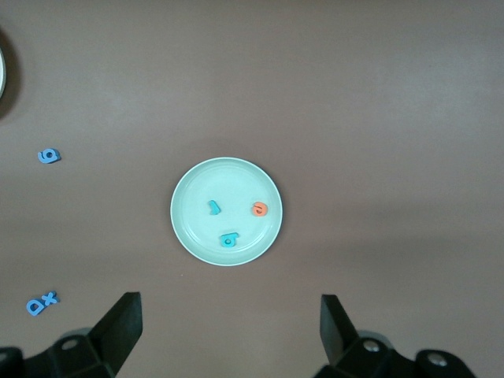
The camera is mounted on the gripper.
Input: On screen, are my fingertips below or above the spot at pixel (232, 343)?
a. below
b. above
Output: b
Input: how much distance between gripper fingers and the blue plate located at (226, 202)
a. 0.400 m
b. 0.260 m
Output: a
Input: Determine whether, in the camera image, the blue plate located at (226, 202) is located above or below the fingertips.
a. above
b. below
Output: a
